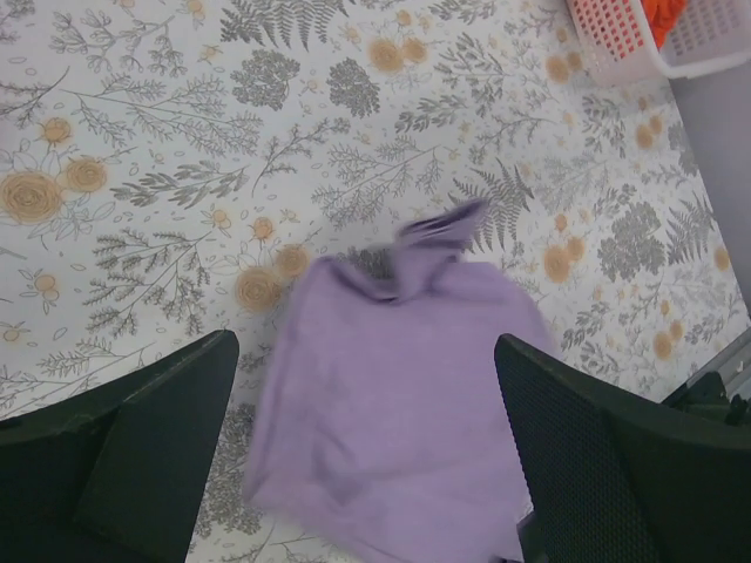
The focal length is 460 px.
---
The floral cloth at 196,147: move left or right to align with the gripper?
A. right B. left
A. right
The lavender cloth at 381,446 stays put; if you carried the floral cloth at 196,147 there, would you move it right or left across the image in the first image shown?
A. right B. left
A. right
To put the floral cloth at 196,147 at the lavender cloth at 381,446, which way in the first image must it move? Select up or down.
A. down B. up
A. down
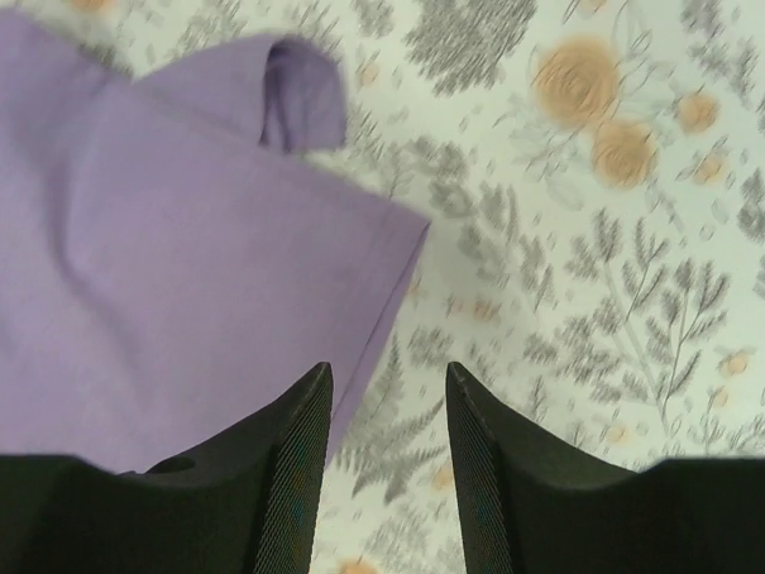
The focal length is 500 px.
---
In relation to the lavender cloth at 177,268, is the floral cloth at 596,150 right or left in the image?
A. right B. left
A. right
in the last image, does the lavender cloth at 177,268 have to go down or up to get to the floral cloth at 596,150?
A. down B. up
B. up
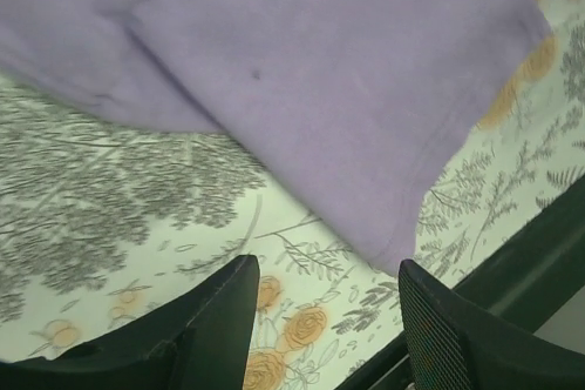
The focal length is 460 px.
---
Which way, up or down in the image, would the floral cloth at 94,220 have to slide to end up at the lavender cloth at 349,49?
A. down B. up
B. up
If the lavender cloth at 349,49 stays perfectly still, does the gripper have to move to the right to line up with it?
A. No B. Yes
B. Yes
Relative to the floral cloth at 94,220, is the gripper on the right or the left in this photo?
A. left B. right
B. right
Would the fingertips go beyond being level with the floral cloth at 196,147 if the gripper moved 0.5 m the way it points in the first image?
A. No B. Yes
B. Yes
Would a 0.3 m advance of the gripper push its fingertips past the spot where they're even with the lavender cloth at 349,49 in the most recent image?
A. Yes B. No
A. Yes
